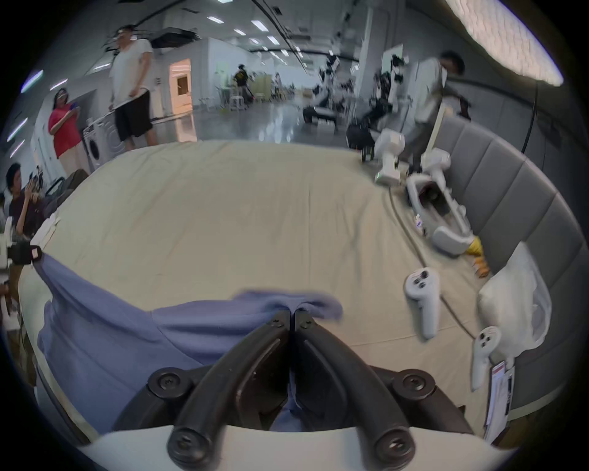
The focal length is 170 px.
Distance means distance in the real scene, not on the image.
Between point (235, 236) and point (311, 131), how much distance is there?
3.078 metres

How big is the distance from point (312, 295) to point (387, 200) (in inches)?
15.05

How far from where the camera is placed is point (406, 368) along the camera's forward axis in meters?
0.178

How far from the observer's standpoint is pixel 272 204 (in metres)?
0.394

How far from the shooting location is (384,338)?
213mm

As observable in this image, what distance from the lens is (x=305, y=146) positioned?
70.2 cm

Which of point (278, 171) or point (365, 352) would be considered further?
point (278, 171)

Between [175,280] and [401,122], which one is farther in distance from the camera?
[401,122]

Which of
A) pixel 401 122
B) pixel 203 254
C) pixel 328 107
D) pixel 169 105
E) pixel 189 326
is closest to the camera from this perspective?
pixel 189 326

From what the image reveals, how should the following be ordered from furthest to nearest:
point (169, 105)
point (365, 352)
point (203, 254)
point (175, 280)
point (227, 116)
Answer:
point (169, 105) > point (227, 116) > point (203, 254) > point (175, 280) > point (365, 352)

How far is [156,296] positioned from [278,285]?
0.207m

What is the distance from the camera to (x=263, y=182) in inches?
17.86

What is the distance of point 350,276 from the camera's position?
28.4 centimetres

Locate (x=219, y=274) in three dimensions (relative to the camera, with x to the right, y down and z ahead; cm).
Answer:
(-12.1, 6.3, 26.1)

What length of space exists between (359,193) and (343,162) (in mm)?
210

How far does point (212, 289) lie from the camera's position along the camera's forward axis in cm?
24.3

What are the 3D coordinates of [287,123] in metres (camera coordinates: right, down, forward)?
(-0.151, -2.290, 3.067)

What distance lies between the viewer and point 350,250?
1.063ft

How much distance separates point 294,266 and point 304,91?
21.201 feet

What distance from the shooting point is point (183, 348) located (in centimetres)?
15.2

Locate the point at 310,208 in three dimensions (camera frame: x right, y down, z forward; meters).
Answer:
(0.037, -0.064, 0.397)

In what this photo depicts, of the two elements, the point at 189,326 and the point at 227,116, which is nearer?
the point at 189,326

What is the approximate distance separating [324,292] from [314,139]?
8.713ft
